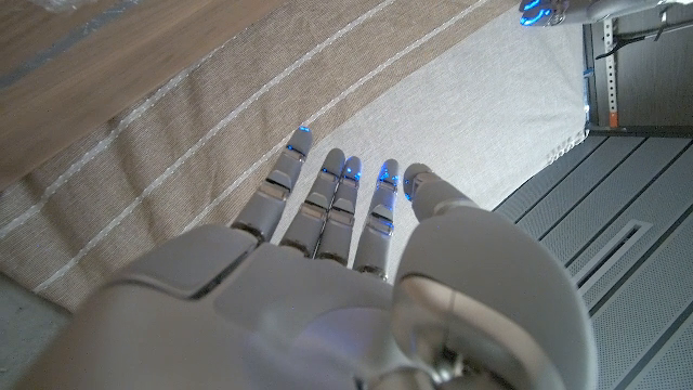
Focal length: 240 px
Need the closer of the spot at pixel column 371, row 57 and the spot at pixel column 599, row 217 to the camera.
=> the spot at pixel column 371, row 57
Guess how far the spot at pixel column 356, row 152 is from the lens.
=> 66 centimeters
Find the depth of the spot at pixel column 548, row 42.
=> 77 centimeters
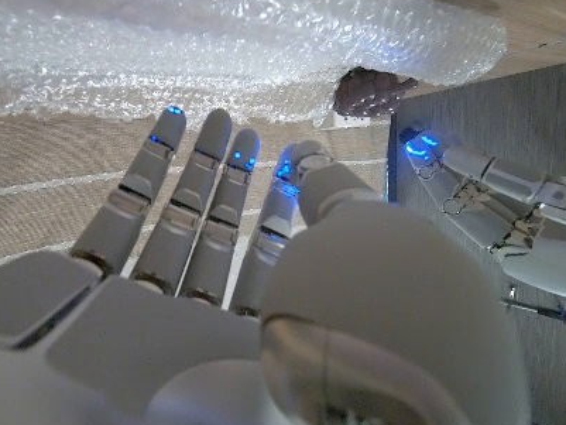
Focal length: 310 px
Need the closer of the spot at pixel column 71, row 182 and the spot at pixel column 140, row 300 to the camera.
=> the spot at pixel column 140, row 300
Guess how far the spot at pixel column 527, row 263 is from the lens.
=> 25 centimeters
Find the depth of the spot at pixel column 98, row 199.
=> 55 centimeters
